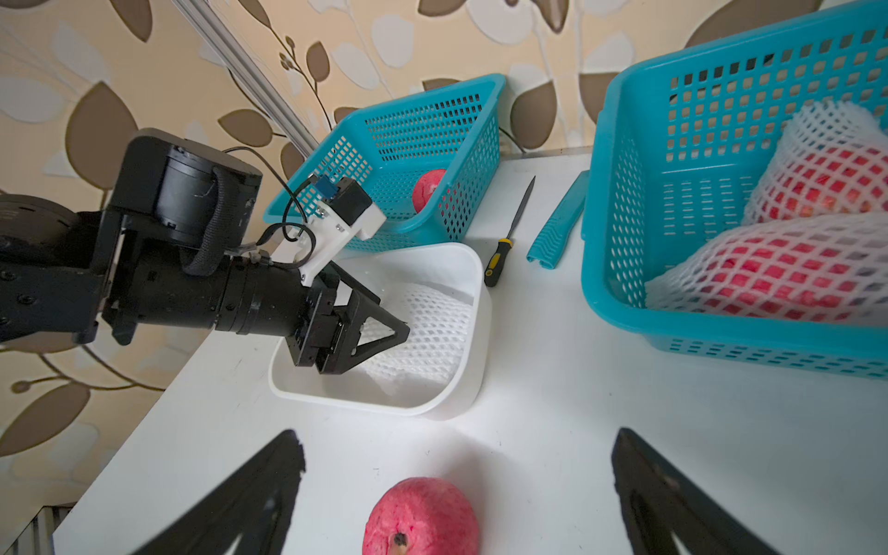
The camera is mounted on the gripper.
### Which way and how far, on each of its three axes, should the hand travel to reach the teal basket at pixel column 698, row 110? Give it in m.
0.230 m right, 0.084 m up, 0.264 m forward.

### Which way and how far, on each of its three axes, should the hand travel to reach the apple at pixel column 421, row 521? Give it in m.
0.020 m left, 0.132 m down, 0.048 m forward.

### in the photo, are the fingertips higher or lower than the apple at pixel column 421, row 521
Higher.

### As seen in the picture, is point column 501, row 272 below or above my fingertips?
Above.

